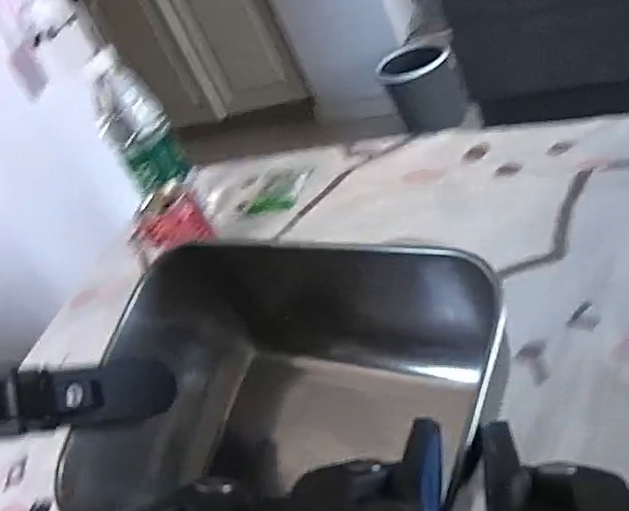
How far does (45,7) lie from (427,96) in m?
1.286

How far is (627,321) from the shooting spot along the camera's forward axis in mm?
425

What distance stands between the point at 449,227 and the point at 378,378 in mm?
395

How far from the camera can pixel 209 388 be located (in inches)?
8.86

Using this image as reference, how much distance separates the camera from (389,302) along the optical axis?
197 millimetres

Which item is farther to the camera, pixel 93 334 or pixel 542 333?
pixel 93 334

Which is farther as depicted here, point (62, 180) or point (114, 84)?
point (62, 180)

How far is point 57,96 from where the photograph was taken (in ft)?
4.164

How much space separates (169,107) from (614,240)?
9.127 ft

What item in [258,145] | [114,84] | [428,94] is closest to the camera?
[114,84]

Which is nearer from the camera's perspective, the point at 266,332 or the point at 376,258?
the point at 376,258

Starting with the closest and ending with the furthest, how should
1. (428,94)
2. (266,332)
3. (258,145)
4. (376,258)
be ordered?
1. (376,258)
2. (266,332)
3. (428,94)
4. (258,145)

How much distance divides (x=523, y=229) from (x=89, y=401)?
1.394 ft

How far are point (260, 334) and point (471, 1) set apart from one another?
836 millimetres

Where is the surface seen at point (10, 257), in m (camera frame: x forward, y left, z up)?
(1.188, 0.568, 0.001)

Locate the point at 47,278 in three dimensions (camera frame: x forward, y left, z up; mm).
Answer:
(1253, 517, -40)

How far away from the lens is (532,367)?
434mm

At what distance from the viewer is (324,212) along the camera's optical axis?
689 mm

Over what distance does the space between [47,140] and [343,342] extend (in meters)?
1.198

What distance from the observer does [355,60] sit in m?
2.426

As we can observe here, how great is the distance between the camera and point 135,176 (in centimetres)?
73.0

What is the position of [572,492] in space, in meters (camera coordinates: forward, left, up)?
(0.084, -0.034, -0.032)

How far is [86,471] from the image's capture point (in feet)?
0.627
